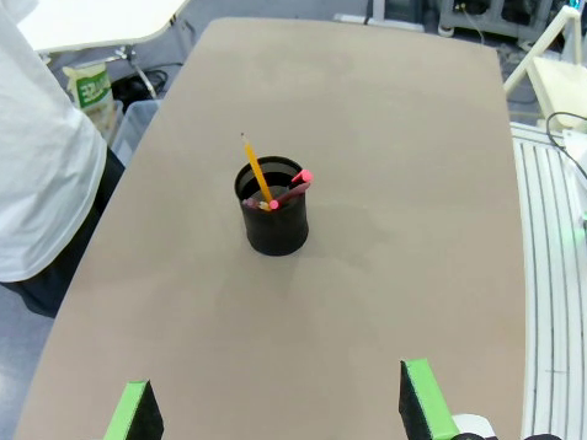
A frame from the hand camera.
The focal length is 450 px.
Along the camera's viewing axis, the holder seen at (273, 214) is 50 cm out.
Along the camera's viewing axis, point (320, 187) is 63 cm out.
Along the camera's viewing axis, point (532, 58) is 114 cm out.
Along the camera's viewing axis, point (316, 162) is 66 cm out.
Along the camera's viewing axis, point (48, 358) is 50 cm out.
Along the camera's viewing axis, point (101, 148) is 81 cm out.
